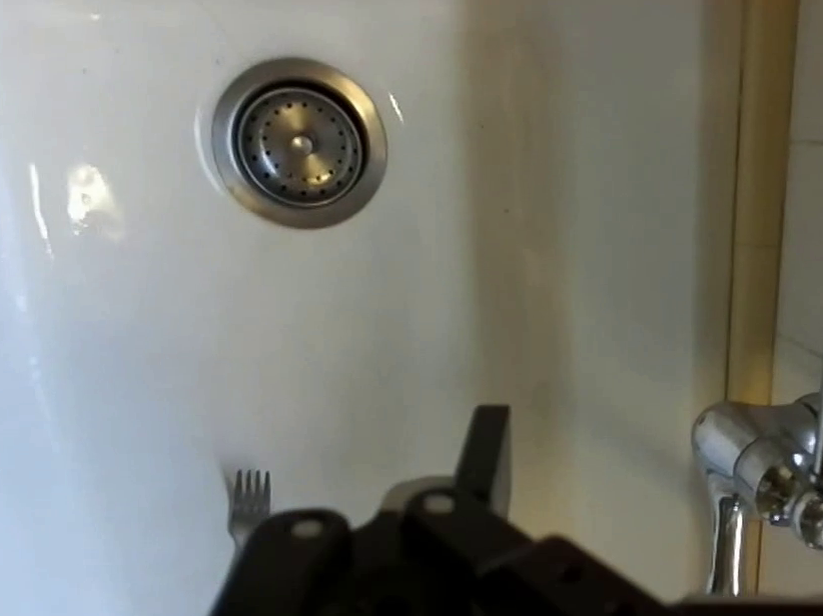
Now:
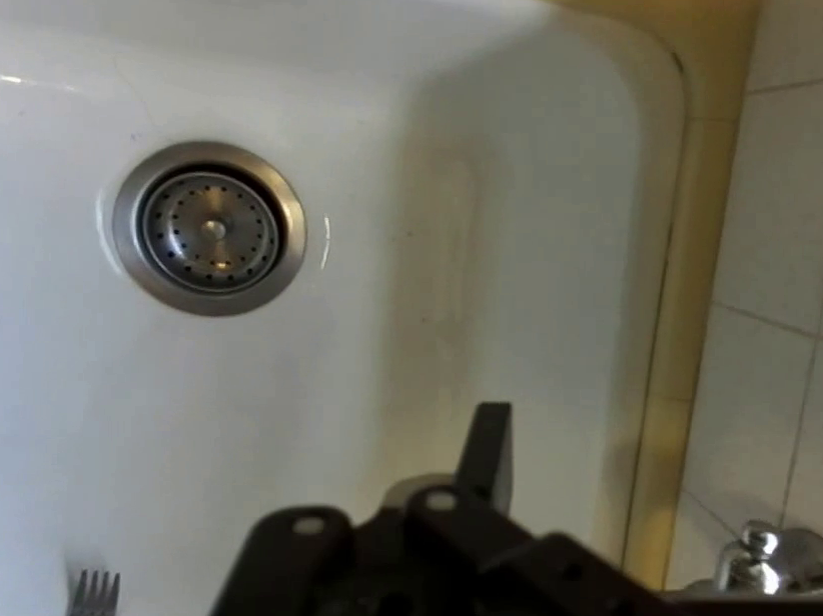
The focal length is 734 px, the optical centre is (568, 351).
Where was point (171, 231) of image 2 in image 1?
[263, 152]
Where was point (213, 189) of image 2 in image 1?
[295, 106]
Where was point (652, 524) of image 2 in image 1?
[751, 365]
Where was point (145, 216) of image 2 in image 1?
[239, 140]
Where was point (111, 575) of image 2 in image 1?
[262, 473]
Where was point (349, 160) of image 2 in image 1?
[416, 59]
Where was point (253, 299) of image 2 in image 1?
[346, 209]
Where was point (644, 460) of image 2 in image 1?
[736, 311]
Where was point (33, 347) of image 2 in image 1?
[162, 273]
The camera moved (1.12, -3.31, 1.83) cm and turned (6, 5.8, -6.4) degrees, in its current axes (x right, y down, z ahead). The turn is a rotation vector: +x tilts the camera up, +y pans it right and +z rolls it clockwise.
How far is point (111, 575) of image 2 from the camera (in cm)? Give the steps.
Match in image 1: (262, 473)
Lens distortion: small
Without the rotation = (262, 473) rotated by (-6, -5.8, 6.4) degrees = (146, 520)
Parallax in y = 520 - 575 = -55 px
Pixels from centre = 520 - 351 = 169 px
Depth = (focal length * move down - pixels from centre * move ahead) / parallax = (734 * (-3.31) - 169 * 1.83) / (-55) = (-2429.54 - 309.27) / (-55) = -2738.81 / (-55) = 49.8 cm
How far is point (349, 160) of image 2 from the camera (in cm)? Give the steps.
Match in image 1: (416, 59)
Lens distortion: small
Without the rotation = (416, 59) rotated by (-6, -5.8, 6.4) degrees = (373, 120)
Parallax in y = 120 - 160 = -40 px
Pixels from centre = 120 - 351 = -231 px
Depth = (focal length * move down - pixels from centre * move ahead) / parallax = (734 * (-3.31) - (-231) * 1.83) / (-40) = (-2429.54 - (-422.73)) / (-40) = -2006.81 / (-40) = 50.2 cm
